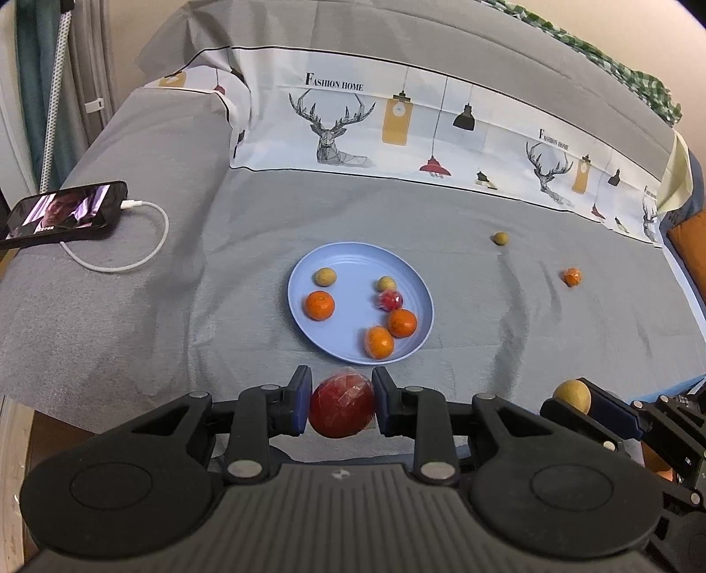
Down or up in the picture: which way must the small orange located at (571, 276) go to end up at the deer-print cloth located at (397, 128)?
up
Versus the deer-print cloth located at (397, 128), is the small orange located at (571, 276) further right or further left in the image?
right
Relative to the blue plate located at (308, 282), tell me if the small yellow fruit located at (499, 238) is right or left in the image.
right
